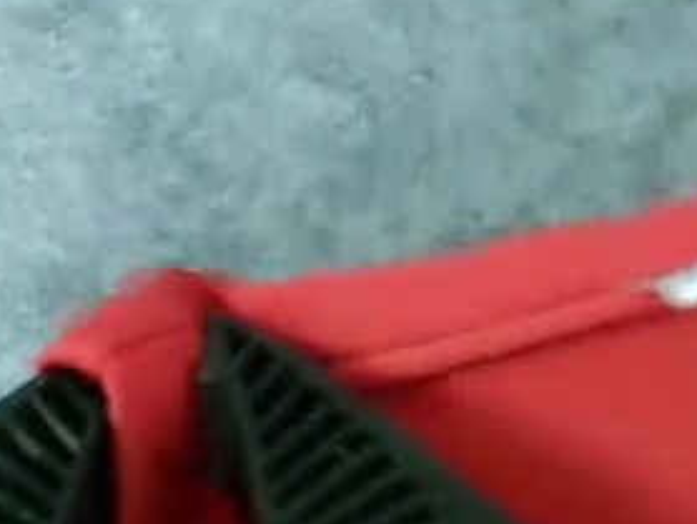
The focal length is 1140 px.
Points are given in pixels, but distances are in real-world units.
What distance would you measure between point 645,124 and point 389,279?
28 mm

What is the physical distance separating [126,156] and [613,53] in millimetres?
49

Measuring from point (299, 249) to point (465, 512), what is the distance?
31mm

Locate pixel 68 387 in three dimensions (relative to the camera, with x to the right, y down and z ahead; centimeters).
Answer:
(-2.7, 1.2, 10.9)

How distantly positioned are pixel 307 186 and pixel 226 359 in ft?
0.062

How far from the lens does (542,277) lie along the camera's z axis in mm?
109

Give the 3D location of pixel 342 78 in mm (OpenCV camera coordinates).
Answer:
(-1, -18, 113)

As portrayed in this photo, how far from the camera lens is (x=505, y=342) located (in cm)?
10.9

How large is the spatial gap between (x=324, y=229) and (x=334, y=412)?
0.061ft

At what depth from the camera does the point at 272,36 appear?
114 mm

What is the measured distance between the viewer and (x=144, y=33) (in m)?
0.115

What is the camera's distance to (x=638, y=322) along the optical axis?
10.9 centimetres

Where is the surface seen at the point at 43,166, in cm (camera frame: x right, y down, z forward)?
(-3.1, -1.0, 11.6)

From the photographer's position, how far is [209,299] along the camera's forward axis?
0.114 metres

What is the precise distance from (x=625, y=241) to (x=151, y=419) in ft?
0.156

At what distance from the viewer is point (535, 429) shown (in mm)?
109

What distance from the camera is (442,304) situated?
0.110 m

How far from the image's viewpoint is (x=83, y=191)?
4.53 inches
